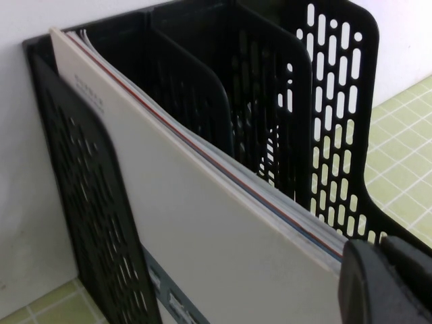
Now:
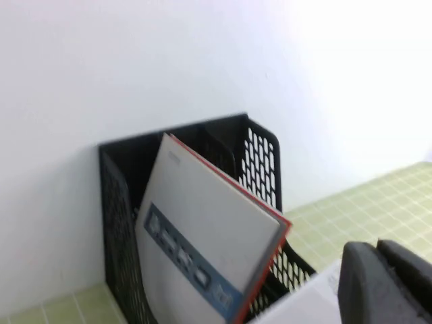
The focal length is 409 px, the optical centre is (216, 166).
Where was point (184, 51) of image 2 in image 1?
out of view
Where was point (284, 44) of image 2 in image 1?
out of view
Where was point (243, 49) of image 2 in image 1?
out of view
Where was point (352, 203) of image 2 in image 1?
[388, 123]
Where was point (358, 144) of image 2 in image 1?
[403, 43]
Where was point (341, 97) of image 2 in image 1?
out of view
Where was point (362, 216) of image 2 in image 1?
[406, 139]
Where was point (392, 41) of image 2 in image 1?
out of view
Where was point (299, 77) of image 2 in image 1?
out of view
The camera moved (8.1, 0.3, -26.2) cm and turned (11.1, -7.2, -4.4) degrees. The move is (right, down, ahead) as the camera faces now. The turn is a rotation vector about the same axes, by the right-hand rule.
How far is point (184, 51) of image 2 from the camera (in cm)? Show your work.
Same point in image 1: out of view, so can't triangulate
Estimated depth ≈ 55.7 cm
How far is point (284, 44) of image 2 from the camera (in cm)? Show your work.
Same point in image 1: out of view, so can't triangulate
Estimated depth ≈ 64.4 cm
